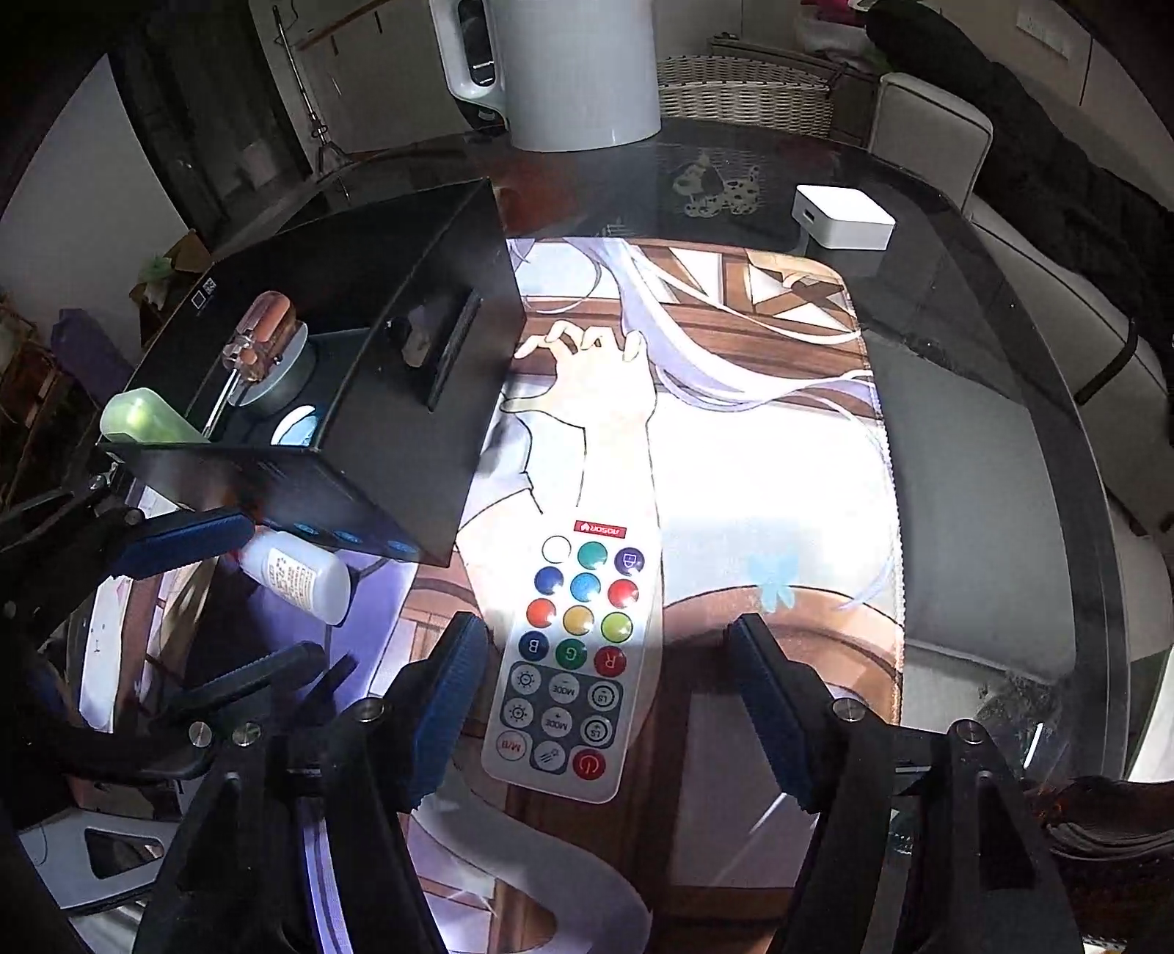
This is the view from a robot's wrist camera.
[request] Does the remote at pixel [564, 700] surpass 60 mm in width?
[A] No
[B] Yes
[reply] [A]
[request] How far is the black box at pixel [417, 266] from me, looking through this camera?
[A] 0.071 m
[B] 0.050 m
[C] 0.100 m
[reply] [C]
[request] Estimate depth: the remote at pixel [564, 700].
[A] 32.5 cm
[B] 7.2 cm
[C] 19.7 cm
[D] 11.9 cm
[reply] [D]
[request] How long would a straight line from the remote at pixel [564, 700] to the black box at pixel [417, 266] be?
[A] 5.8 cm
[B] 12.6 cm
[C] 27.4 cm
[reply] [B]
